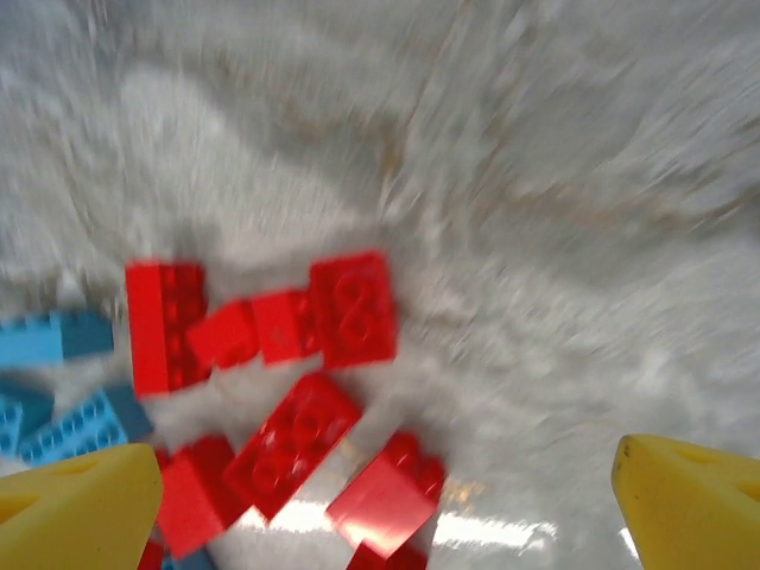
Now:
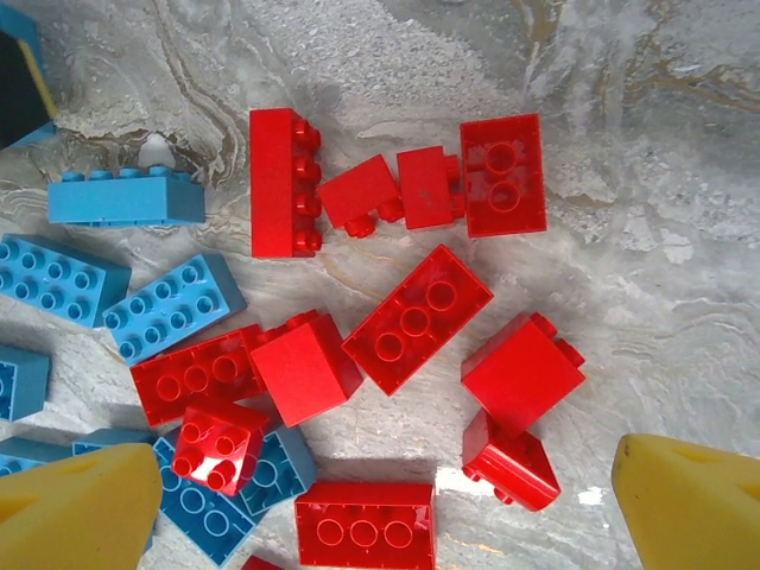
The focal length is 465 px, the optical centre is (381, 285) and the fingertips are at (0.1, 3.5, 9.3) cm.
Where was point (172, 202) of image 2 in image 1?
[70, 346]
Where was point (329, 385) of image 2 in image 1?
[209, 518]
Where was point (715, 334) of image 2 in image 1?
[584, 446]
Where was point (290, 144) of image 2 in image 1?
[161, 295]
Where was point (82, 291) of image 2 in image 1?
[4, 428]
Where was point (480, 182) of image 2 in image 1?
[332, 315]
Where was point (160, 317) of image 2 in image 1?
[70, 448]
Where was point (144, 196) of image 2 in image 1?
[43, 346]
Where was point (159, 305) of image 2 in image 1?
[66, 438]
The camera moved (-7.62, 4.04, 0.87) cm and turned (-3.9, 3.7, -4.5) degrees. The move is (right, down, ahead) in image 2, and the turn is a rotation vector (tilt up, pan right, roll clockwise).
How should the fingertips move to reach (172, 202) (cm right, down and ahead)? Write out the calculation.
In image 1: (70, 346)
Lens distortion: small
With the camera's turn undone = (70, 346) rotated by (3.9, -3.7, 4.5) degrees = (23, 289)
Parallax in x = 23 - 172 = -149 px
Pixels from centre = 23 - 381 = -358 px
Depth = (focal length × move right - pixels from centre × move ahead) / parallax = (465 × (-7.62) - (-358) × 0.87) / (-149) = (-3543.3 - (-311.46)) / (-149) = -3231.84 / (-149) = 21.7 cm
Right of the camera = (x - centre x) × depth / focal length = (172 - 381) × 21.7 / 465 = -9.8 cm
Down from the camera = (y - centre y) × depth / focal length = (202 - 285) × 21.7 / 465 = -3.9 cm
Offset = (right, down, depth) - fingertips = (-9.8, -3.9, 21.7) - (0.1, 3.5, 9.3) = (-9.9, -7.4, 12.4) cm
If I closed now, would that point be between the fingertips? no
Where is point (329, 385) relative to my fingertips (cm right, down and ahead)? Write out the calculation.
In image 1: (209, 518)
Lens distortion: small
With the camera's turn undone = (209, 518) rotated by (3.9, -3.7, 4.5) degrees = (163, 470)
Parallax in x = 163 - 329 = -166 px
Pixels from centre = 163 - 381 = -218 px
Depth = (focal length × move right - pixels from centre × move ahead) / parallax = (465 × (-7.62) - (-218) × 0.87) / (-166) = (-3543.3 - (-189.66)) / (-166) = -3353.64 / (-166) = 20.2 cm
Right of the camera = (x - centre x) × depth / focal length = (329 - 381) × 20.2 / 465 = -2.3 cm
Down from the camera = (y - centre y) × depth / focal length = (385 - 285) × 20.2 / 465 = 4.3 cm
Offset = (right, down, depth) - fingertips = (-2.3, 4.3, 20.2) - (0.1, 3.5, 9.3) = (-2.4, 0.8, 10.9) cm
If I closed now, would that point be between the fingertips? no
